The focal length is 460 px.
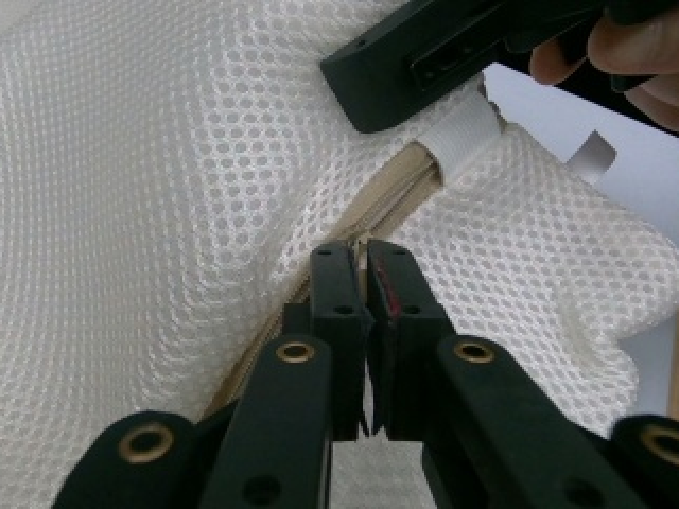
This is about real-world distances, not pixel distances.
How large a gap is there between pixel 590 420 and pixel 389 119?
0.10 metres

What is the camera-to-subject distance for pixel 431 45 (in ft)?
0.41

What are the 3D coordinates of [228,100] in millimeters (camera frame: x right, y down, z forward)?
(-35, -48, 141)

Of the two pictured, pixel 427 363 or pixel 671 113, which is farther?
pixel 671 113

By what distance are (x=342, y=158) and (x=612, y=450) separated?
10.8 cm

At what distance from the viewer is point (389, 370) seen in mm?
79

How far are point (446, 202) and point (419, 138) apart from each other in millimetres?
23

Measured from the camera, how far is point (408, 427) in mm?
79

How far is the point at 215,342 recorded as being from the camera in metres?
0.13

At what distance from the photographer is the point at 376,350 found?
0.08 meters

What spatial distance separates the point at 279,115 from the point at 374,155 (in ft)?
0.11

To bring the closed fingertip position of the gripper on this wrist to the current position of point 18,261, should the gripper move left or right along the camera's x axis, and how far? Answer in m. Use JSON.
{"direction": "left", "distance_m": 0.145}

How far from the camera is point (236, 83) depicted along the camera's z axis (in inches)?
5.54

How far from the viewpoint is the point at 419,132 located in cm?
15.0

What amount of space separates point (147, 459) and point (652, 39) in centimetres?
13.2

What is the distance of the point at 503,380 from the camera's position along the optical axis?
0.06 metres

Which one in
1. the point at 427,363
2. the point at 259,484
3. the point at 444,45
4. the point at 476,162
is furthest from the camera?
the point at 476,162

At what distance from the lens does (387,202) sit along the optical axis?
0.478 ft

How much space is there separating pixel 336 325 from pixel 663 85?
12.6 centimetres

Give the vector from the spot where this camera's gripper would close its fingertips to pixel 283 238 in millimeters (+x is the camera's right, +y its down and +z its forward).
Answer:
(-19, -12, 22)

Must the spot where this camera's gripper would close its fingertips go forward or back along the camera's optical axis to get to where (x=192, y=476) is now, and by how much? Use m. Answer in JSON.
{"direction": "back", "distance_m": 0.061}

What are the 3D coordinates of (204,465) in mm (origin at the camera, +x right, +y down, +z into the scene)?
(-17, 27, 58)

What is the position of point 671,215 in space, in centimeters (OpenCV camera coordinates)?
(21.8, -2.6, 31.4)

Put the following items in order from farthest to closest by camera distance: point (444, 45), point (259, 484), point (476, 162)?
1. point (476, 162)
2. point (444, 45)
3. point (259, 484)

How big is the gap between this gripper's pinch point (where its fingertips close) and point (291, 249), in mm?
28

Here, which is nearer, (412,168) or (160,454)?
(160,454)

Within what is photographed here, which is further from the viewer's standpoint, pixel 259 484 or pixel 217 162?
pixel 217 162
